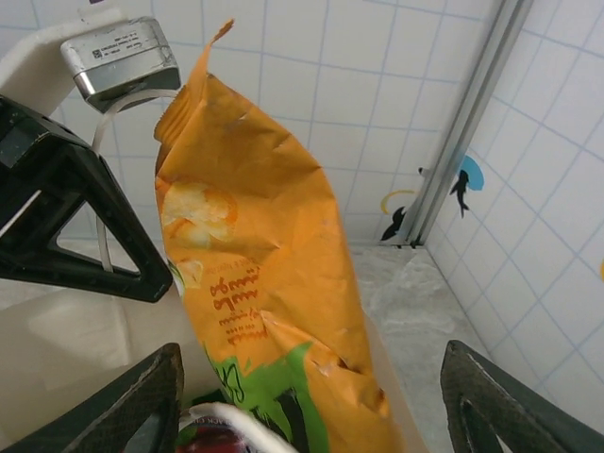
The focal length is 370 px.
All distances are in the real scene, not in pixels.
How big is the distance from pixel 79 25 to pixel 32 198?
73 mm

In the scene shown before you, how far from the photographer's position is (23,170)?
0.459 ft

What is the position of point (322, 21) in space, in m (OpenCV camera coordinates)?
(0.022, -0.271, 0.483)

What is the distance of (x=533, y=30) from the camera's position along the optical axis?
0.473m

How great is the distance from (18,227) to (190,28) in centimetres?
40.1

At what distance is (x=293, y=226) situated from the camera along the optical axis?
3.85 inches

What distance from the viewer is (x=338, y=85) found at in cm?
54.0

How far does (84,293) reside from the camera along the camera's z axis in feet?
0.596

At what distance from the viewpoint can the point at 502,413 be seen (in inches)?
2.59

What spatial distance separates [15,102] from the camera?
14.7 centimetres

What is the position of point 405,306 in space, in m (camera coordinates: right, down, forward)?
(0.153, 0.122, 0.567)

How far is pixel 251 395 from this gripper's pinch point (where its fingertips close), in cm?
4.4

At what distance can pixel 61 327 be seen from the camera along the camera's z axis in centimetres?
17.5

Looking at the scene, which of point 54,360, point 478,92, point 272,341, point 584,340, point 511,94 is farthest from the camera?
point 478,92

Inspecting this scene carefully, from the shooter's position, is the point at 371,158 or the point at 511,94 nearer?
the point at 511,94

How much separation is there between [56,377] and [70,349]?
0.017m

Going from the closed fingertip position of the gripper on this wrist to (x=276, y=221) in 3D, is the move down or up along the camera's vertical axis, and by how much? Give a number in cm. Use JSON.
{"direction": "up", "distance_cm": 3.6}

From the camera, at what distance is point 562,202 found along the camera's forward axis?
0.431 m

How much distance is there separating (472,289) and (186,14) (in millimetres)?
567

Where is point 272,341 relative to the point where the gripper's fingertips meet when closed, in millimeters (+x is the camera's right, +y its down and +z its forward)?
(-12, 0, 17)

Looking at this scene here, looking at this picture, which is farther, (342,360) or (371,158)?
(371,158)

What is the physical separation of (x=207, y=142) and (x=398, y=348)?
473 millimetres

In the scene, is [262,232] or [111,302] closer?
[262,232]

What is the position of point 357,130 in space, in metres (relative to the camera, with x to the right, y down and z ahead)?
(0.082, -0.154, 0.590)

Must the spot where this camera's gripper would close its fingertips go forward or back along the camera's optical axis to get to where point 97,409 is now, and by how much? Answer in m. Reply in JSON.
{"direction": "back", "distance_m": 0.033}

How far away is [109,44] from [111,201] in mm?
66

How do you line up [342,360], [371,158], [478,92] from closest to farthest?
1. [342,360]
2. [478,92]
3. [371,158]
